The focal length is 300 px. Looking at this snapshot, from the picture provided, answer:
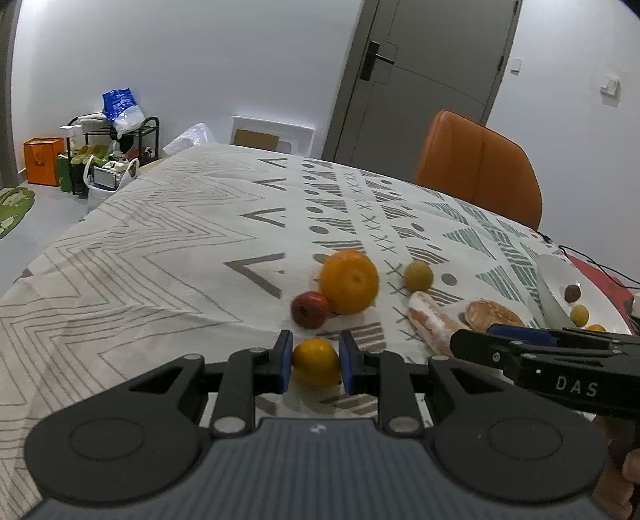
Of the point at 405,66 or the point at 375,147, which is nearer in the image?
the point at 405,66

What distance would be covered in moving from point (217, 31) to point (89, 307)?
1.683 metres

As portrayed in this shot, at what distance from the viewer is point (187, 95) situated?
1362 mm

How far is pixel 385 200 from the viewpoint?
14.95 inches

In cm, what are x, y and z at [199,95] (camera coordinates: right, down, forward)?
(-66.4, -96.3, 137.1)

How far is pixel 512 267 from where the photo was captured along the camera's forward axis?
0.328 m

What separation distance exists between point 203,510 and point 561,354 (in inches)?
6.07

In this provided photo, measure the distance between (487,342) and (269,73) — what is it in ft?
5.356

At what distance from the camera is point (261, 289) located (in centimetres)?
20.0

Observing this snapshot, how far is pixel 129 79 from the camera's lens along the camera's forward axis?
1252mm

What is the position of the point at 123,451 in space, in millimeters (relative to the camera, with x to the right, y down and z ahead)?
(-40, 38, 43)

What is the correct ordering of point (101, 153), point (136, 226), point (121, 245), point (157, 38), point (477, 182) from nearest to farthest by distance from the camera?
point (121, 245)
point (136, 226)
point (477, 182)
point (157, 38)
point (101, 153)

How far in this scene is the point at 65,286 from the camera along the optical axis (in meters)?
0.150

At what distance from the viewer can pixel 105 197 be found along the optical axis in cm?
123.4

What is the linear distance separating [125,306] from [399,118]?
65.71 inches

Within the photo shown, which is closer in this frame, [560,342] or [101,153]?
[560,342]

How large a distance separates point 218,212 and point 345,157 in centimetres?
148.8

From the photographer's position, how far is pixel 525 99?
107.5 centimetres

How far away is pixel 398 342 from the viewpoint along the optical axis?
194mm

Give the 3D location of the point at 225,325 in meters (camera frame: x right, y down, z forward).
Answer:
(-0.055, 0.035, 0.170)

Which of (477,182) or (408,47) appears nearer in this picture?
(477,182)

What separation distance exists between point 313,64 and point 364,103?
346 mm

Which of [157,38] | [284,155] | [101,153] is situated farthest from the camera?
[101,153]
